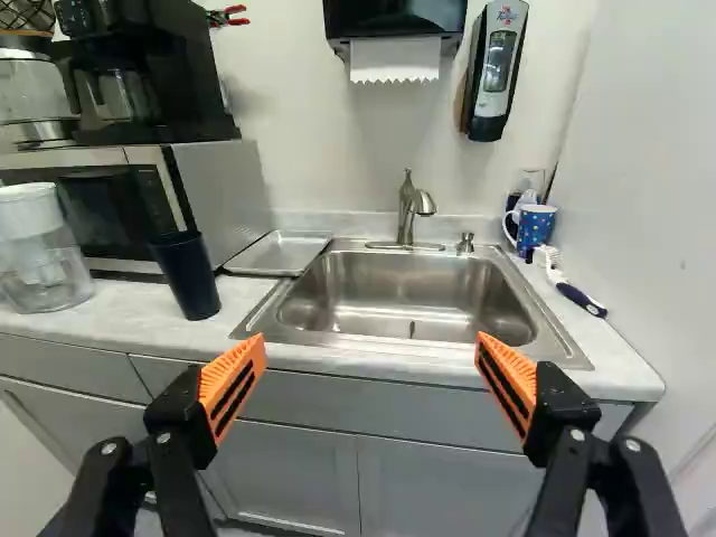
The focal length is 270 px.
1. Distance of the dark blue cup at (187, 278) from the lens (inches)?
Along the camera's viewing axis, the dark blue cup at (187, 278) is 19.6 inches out.
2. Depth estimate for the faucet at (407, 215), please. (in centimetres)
The range from the camera to the faucet at (407, 215) is 78.4 centimetres.
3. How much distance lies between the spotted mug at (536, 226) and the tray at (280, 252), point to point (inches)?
The vector from the spotted mug at (536, 226) to the tray at (280, 252) has a length of 29.6 inches.
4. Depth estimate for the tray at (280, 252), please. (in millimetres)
The camera sees the tray at (280, 252) at a depth of 838 millimetres.
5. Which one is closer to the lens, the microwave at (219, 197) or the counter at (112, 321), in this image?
Between the counter at (112, 321) and the microwave at (219, 197), the nearer to the camera turns out to be the counter.
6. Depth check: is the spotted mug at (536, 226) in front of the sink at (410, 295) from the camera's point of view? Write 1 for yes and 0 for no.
1
